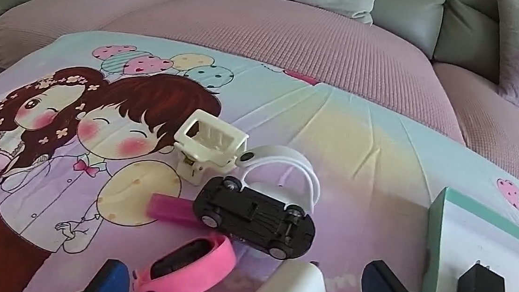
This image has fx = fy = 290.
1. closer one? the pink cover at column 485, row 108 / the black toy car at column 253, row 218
the black toy car
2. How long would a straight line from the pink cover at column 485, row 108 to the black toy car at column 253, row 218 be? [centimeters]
roughly 61.4 centimeters
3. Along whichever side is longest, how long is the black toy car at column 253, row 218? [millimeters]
roughly 75 millimeters
